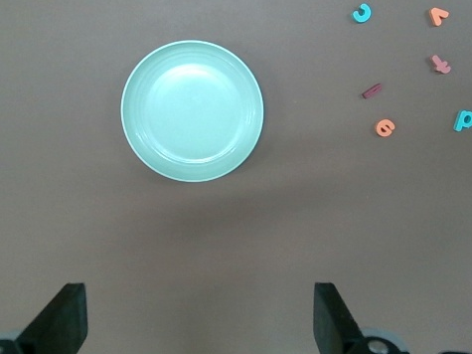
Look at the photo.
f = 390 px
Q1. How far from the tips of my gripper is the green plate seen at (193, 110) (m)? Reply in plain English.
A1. Distance is 0.406m.

